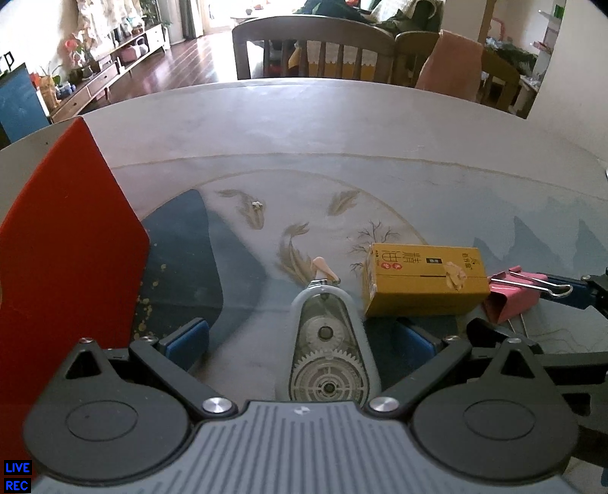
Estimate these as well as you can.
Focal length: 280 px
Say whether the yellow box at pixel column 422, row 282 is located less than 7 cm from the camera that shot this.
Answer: no
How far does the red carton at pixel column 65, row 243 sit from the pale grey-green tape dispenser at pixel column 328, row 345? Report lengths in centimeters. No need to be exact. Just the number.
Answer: 14
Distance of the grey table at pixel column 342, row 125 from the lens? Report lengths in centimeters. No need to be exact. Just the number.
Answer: 27
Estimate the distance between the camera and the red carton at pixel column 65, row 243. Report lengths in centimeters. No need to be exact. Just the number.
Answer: 9
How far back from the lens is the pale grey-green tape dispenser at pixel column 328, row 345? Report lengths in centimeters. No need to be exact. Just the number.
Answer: 13
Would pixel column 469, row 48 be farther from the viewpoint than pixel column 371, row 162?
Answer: yes
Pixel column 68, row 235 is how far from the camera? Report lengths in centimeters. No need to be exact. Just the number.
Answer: 10
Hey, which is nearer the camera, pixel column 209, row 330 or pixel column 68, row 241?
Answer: pixel column 68, row 241
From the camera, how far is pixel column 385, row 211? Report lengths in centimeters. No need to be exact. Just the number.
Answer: 20
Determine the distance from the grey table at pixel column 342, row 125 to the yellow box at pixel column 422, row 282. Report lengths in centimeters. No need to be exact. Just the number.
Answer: 20
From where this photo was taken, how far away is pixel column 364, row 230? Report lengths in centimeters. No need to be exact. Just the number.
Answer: 19
